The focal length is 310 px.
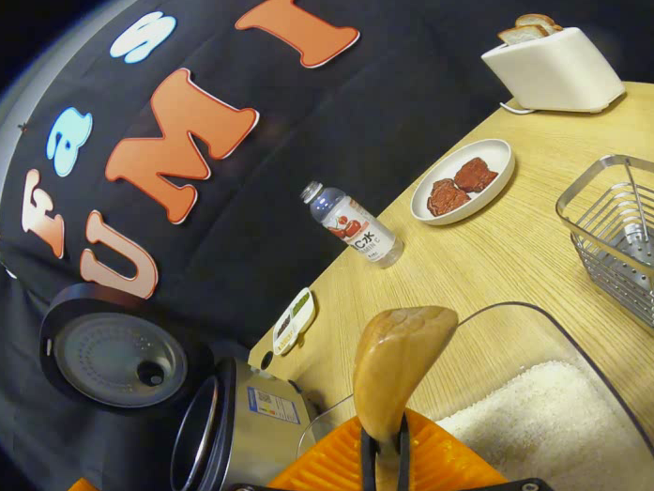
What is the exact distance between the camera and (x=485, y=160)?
1.401 ft

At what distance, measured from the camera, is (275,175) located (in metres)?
0.651

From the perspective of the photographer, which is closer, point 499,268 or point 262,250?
point 499,268

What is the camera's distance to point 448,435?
0.093 meters

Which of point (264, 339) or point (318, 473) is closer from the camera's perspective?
point (318, 473)

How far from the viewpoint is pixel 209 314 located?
783 mm

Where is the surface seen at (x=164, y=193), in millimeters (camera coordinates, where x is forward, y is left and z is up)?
(645, 397, 150)

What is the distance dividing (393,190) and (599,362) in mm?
586

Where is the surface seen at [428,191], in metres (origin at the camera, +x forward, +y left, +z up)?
(0.499, -0.173, 0.110)

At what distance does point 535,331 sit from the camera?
191mm

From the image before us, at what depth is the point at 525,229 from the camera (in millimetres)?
276

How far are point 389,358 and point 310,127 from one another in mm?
614

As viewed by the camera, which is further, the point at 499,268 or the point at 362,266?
the point at 362,266

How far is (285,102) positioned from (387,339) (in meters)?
0.632

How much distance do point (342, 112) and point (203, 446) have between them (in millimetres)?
668

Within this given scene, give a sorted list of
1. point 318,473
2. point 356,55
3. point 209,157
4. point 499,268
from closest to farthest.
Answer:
point 318,473
point 499,268
point 356,55
point 209,157

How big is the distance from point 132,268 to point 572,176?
0.945 metres

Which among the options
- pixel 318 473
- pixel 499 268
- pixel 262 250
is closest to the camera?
pixel 318 473

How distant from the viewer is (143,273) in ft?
2.339

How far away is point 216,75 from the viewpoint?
0.540m

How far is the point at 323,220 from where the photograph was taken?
44.6 centimetres

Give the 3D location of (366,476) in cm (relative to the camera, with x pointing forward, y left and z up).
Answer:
(7.2, -0.9, -8.7)

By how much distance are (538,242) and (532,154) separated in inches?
7.74
